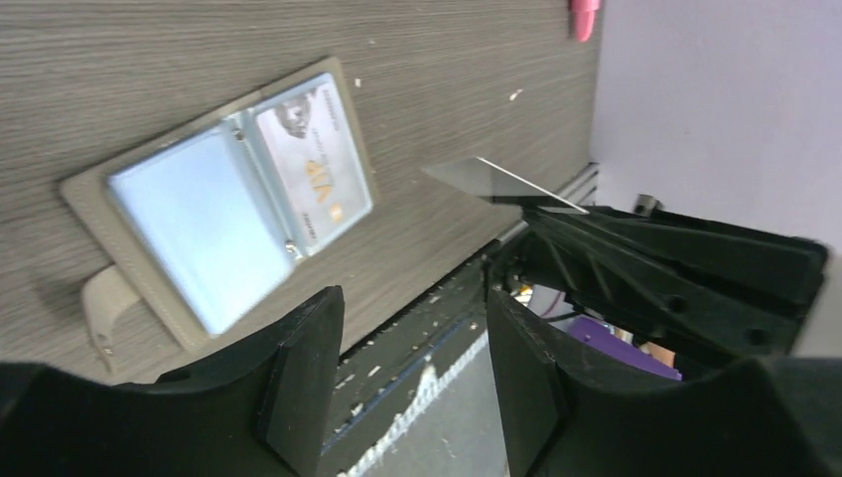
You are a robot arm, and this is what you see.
Relative to the end effector, the card holder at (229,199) falls on the left.
The distance from the camera to the card holder is 21 cm.
